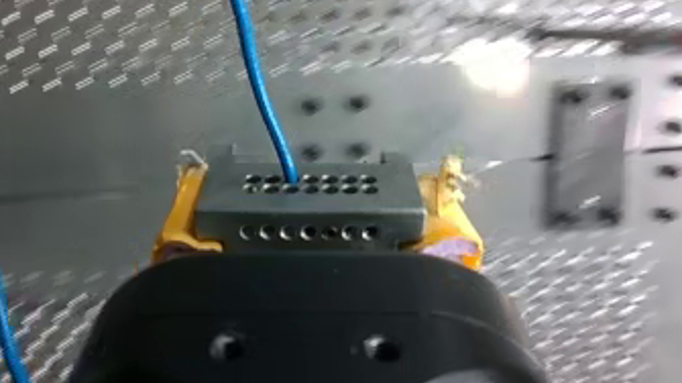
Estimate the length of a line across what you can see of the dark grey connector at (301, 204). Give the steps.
Physical size ≈ 4.3 cm
Edge pixels: (199, 200), (425, 209)
Apparent size = √((425 - 199)² + (209 - 200)²) = 226 px
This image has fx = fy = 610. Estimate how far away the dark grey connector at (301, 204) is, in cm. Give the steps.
Distance from the camera = focal length × physical size / apparent size = 610 × 4.3 / 226 = 11.6 cm
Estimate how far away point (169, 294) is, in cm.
7.9
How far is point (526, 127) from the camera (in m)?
0.40
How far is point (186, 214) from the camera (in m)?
0.12
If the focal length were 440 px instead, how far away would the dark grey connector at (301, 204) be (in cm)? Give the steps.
Distance from the camera = focal length × physical size / apparent size = 440 × 4.3 / 226 = 8.4 cm
